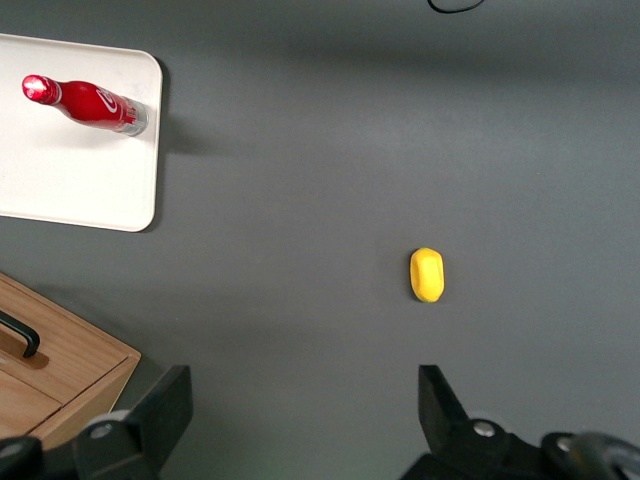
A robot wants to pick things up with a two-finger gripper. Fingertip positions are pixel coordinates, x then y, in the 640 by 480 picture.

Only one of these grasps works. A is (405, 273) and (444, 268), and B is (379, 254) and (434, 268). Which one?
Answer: A

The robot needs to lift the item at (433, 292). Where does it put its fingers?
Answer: [[404, 274], [446, 272]]

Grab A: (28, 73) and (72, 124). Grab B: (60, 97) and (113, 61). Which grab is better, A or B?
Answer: A

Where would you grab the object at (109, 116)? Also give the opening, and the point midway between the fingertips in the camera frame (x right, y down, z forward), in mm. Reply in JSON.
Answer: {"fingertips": [[31, 116], [84, 78]], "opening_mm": 75, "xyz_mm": [-297, -159, 424]}

